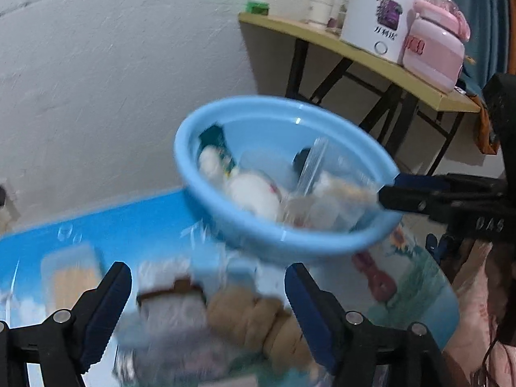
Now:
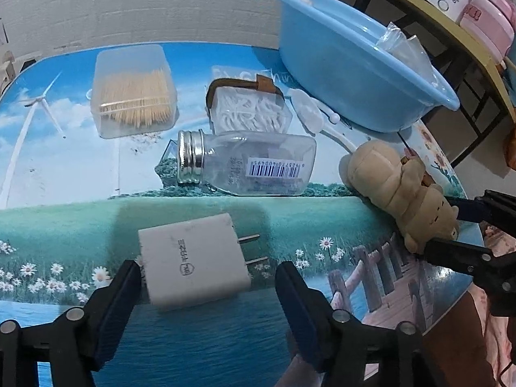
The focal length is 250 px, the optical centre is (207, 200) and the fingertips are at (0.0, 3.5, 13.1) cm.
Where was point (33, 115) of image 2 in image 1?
[10, 314]
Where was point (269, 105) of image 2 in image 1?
[189, 307]
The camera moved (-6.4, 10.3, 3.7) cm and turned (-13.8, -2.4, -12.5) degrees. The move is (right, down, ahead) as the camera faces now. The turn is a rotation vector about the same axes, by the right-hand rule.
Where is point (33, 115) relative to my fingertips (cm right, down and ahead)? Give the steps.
In image 1: (10, 314)
Lens distortion: too large to triangulate
Estimated depth: about 17.4 cm
Right of the camera: about -15.7 cm
Down from the camera: about -7.6 cm
From the fingertips = (right, down, depth) - fingertips = (-15.7, -7.6, 17.4) - (0.0, 3.5, 13.1) = (-15.7, -11.1, 4.3) cm
Between the fingers? no
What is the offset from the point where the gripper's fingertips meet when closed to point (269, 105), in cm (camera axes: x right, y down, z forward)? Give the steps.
In image 1: (189, 307)
Lens distortion: too large to triangulate
Estimated depth: about 16.6 cm
Right of the camera: about 4.4 cm
Down from the camera: about -6.8 cm
From the fingertips = (right, down, depth) - fingertips = (4.4, -6.8, 16.6) - (0.0, 3.5, 13.1) = (4.4, -10.3, 3.5) cm
Between the fingers? no
